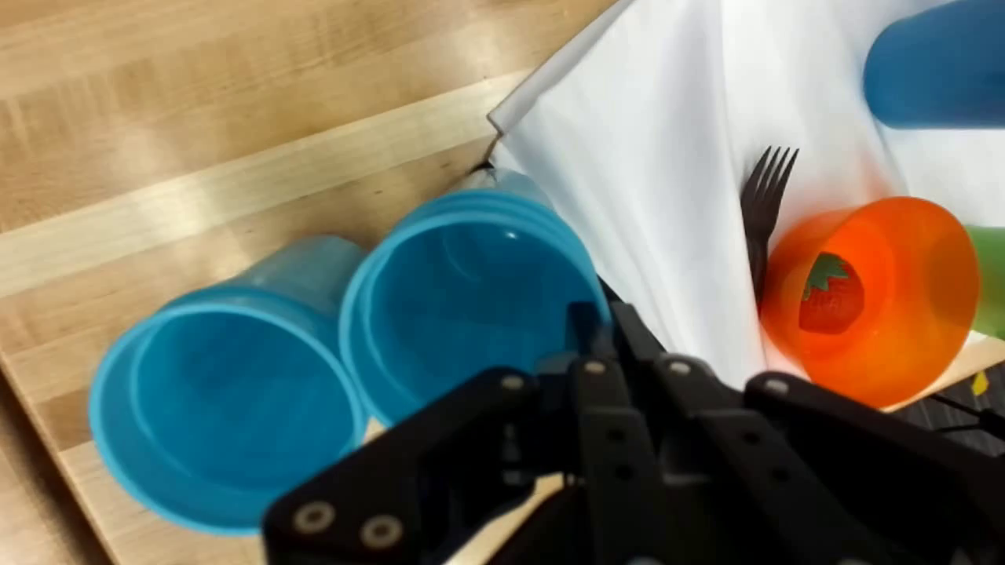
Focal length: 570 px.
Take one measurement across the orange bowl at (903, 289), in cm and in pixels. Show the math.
Real size ≈ 12.1 cm
Edge pixels: (772, 250), (968, 333)
Apparent size = √((968 - 772)² + (333 - 250)²) = 213 px
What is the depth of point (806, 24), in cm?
32.4
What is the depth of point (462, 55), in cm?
28.7
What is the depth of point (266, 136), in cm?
27.4
